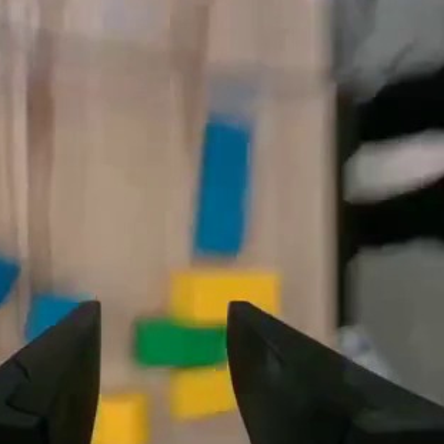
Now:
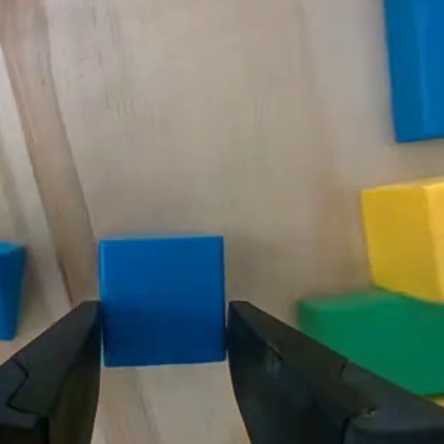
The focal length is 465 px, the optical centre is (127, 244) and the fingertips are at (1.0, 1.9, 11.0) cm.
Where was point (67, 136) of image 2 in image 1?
[49, 217]
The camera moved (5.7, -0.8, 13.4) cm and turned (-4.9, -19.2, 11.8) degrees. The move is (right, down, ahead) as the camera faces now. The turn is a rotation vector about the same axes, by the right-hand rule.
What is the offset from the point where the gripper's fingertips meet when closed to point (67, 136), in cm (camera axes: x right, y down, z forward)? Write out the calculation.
Same point in image 1: (49, 217)
Lens distortion: small
Corrected for the turn = (49, 217) rotated by (4.9, 19.2, -11.8) degrees = (197, 177)
Parallax in x = 197 - 67 = 130 px
Pixels from centre = 197 - 127 = 70 px
Depth = (focal length · move right - pixels from centre · move ahead) / parallax = (465 · 5.7 - 70 · 13.4) / 130 = (2650.5 - 938) / 130 = 1712.5 / 130 = 13.2 cm
Right of the camera = (x - centre x) · depth / focal length = (67 - 127) · 13.2 / 465 = -1.7 cm
Down from the camera = (y - centre y) · depth / focal length = (136 - 244) · 13.2 / 465 = -3.1 cm
Offset = (right, down, depth) - fingertips = (-1.7, -3.1, 13.2) - (1.0, 1.9, 11.0) = (-2.7, -5.0, 2.2) cm
Between the fingers? no
